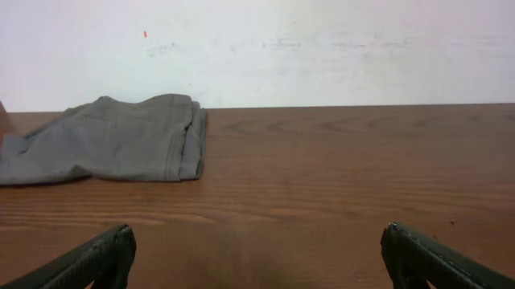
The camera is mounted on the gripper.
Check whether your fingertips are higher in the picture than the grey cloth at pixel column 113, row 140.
No.
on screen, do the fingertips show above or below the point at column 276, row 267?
Above.
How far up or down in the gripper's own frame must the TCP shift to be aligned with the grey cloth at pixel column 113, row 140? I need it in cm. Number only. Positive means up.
-10.6
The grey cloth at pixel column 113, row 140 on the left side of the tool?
Yes.
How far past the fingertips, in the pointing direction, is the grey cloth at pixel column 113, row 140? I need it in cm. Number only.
31.0
